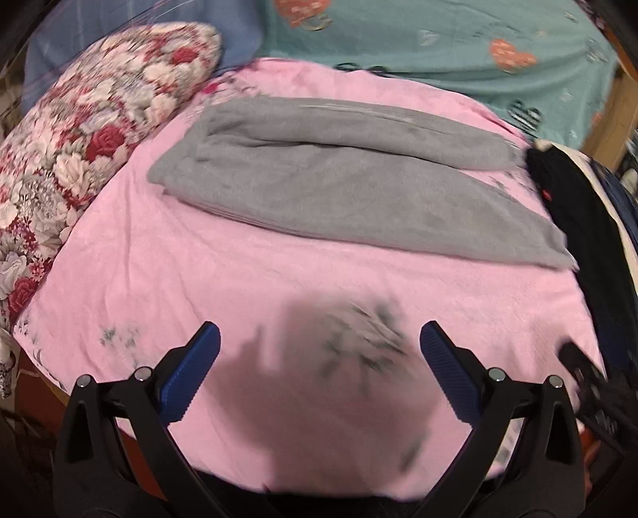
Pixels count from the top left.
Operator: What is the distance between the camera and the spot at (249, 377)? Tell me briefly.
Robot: That's 16 cm.
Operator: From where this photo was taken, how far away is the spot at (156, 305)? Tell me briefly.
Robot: Its depth is about 18 cm.
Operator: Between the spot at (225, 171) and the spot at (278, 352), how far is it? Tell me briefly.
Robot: Looks like 22 cm.
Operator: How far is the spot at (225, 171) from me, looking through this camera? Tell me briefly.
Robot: Estimated at 28 cm.
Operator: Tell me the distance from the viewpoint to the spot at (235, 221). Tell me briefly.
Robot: Depth: 26 cm.
